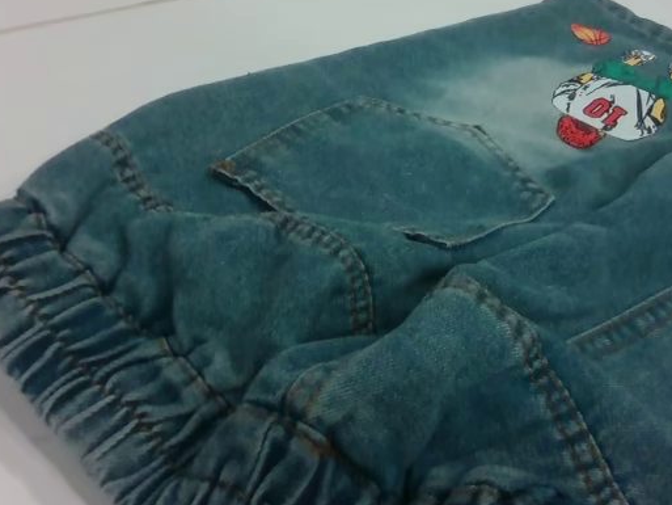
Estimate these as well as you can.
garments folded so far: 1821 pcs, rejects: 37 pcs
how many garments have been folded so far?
1821 pcs
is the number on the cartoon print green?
No, the number on the print is red.
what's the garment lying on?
A plain white surface
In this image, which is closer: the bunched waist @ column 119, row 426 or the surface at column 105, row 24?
The bunched waist @ column 119, row 426
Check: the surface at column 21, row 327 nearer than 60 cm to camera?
Yes
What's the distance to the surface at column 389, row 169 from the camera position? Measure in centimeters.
Approximately 37.1 cm
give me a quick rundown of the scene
A blue denim garment is laid out on a white surface, with some wrinkles and folds. It has a gathered elastic edge at the lower left and a stitched patch pocket near the middle. A colorful cartoon print sits at the upper right.
